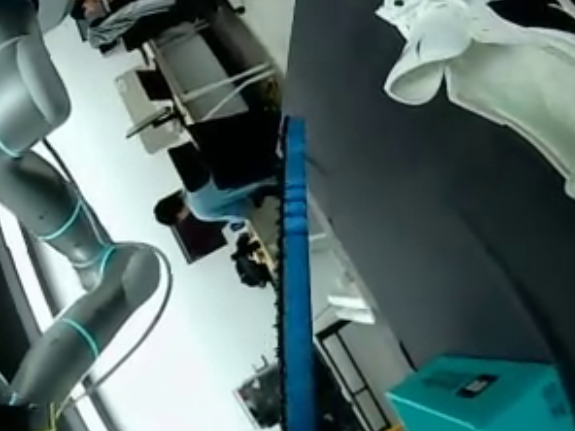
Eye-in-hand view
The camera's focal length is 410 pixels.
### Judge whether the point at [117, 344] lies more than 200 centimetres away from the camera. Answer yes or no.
yes

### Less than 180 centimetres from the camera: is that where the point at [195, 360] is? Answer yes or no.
no

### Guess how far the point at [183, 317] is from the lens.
roughly 315 centimetres

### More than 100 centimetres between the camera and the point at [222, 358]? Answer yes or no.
yes

